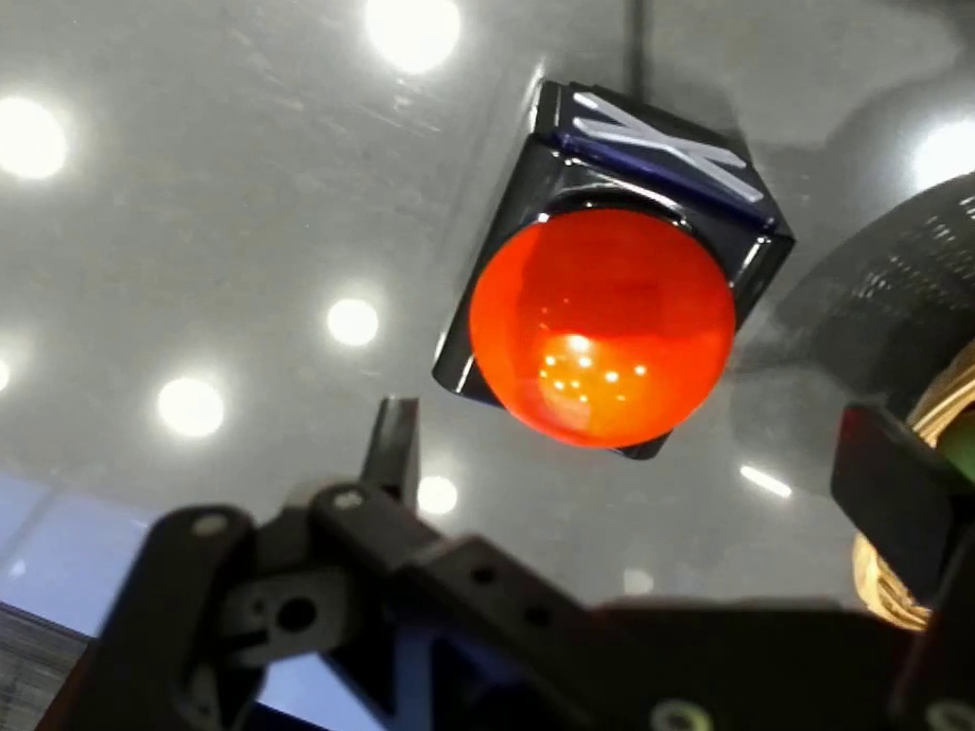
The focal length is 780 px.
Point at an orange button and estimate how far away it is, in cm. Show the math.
Position in the image: (602, 318)
Edge pixels: (470, 328), (734, 328)
Apparent size = 734 − 470 = 264 px
Real size ≈ 8.8 cm
Distance = focal length × real size ÷ apparent size = 780 × 8.8 ÷ 264 = 26.0 cm
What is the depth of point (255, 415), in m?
0.41
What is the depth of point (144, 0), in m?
0.31
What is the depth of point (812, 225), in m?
0.33
